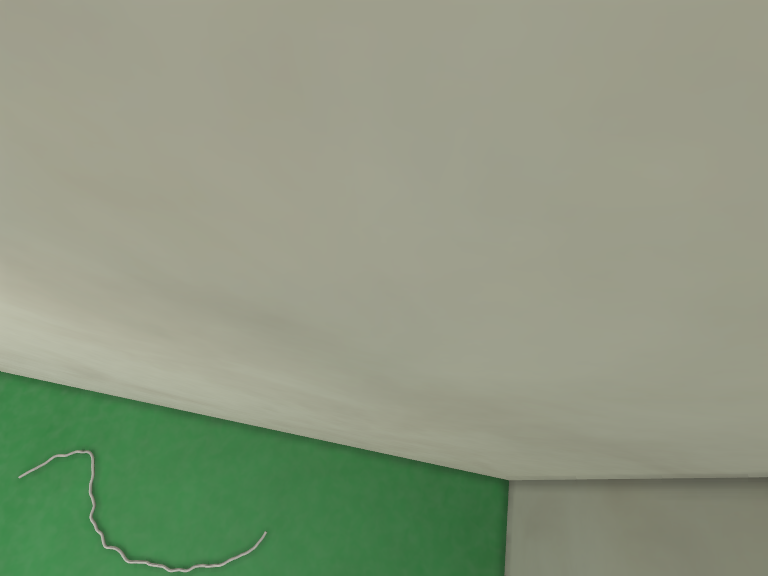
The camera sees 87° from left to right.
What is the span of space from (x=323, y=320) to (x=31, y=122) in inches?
9.49

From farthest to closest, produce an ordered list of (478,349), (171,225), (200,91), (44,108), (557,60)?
(478,349) > (171,225) > (44,108) > (200,91) > (557,60)

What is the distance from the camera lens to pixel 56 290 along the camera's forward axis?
1.508ft

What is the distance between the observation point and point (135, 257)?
330 mm

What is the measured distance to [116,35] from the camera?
0.15 meters

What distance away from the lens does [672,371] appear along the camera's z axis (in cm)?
32.7

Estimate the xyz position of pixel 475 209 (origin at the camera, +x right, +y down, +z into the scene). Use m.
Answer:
(0.044, -0.038, 0.196)

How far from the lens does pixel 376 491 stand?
62.54 inches

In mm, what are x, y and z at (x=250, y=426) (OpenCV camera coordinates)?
(-548, 569, 1658)

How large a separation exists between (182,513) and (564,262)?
5.797 ft

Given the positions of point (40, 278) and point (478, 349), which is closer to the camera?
point (478, 349)

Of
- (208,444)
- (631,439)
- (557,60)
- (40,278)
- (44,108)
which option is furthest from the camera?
(208,444)

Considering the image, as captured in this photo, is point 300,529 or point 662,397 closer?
point 662,397

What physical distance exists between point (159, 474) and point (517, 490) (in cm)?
137.7

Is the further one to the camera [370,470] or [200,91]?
[370,470]

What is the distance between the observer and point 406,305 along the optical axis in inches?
12.28

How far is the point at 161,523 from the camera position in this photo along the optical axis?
1492mm

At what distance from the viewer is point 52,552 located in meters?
1.43

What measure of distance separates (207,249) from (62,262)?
0.19 m

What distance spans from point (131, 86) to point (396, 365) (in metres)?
0.36

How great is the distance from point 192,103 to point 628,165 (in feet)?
0.59

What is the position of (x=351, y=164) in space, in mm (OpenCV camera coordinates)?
(-15, -57, 185)

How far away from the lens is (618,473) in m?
0.89
